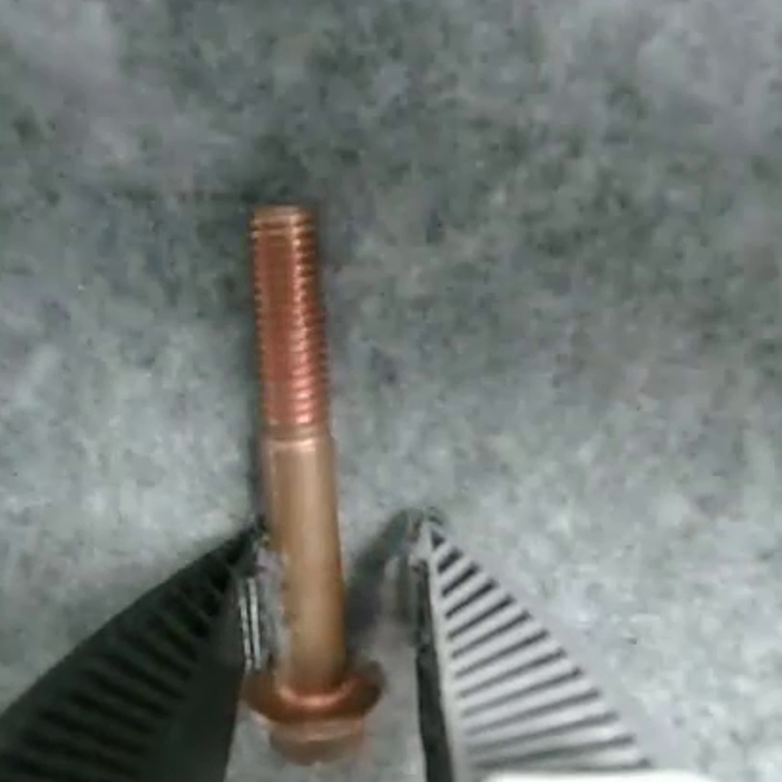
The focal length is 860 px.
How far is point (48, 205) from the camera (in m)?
0.114
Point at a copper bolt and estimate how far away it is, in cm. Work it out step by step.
Position in the image: (312, 698)
Opposite edges: (311, 760), (317, 263)
Size in pixels = √((317 − 311)² + (760 − 263)²) = 497 px
True size ≈ 6.8 cm
Distance = focal length × true size / size in pixels = 860 × 6.8 / 497 = 11.8 cm
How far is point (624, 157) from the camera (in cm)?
10.1
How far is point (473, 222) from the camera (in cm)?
10.6
